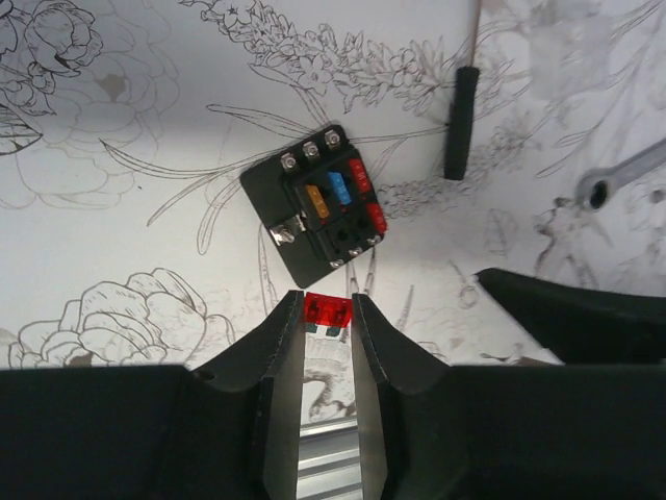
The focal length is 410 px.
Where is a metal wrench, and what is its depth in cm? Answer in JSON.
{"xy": [614, 182], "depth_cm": 36.3}
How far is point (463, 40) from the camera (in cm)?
26.9
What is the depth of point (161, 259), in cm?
23.3
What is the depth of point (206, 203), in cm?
23.4
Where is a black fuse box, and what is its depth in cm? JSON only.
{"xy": [312, 214], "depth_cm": 23.8}
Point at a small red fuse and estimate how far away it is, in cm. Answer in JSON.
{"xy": [327, 307], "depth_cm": 14.6}
